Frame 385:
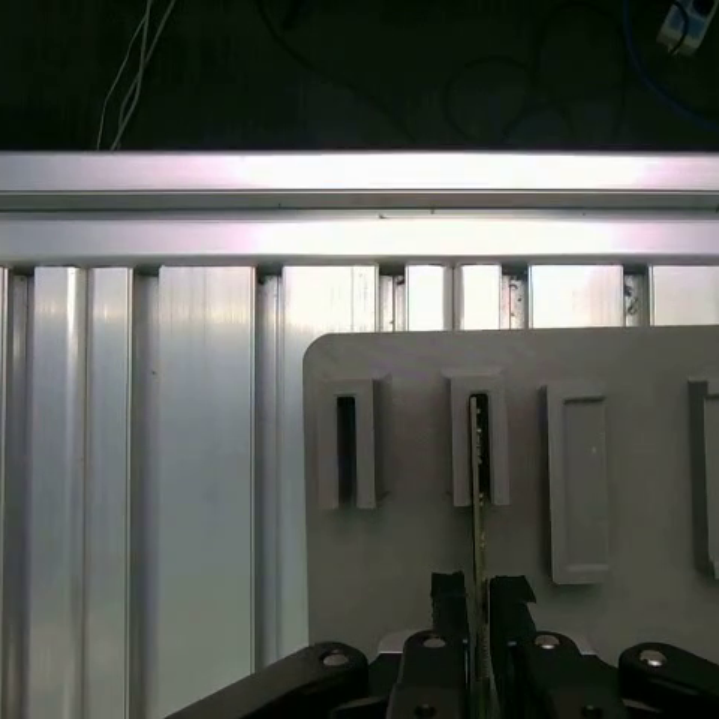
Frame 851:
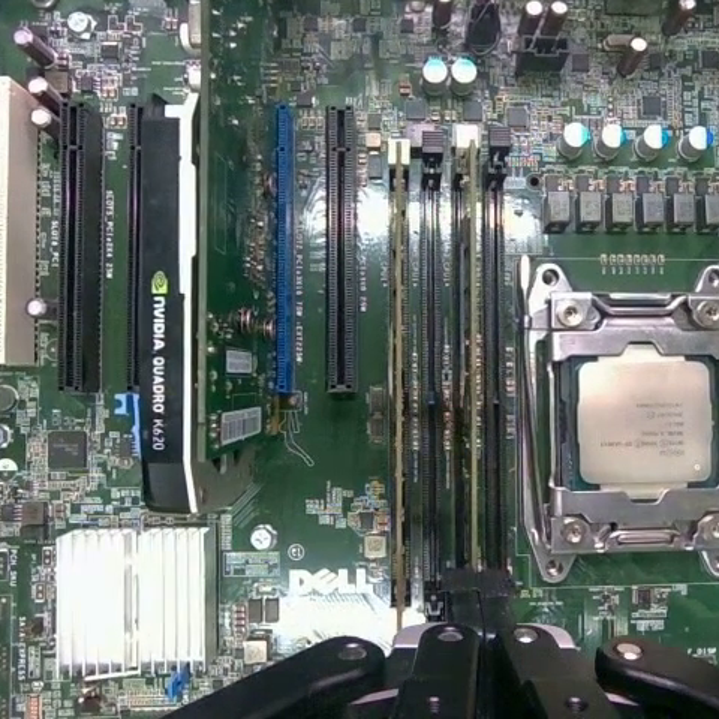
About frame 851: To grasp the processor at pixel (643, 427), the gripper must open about 44 mm.
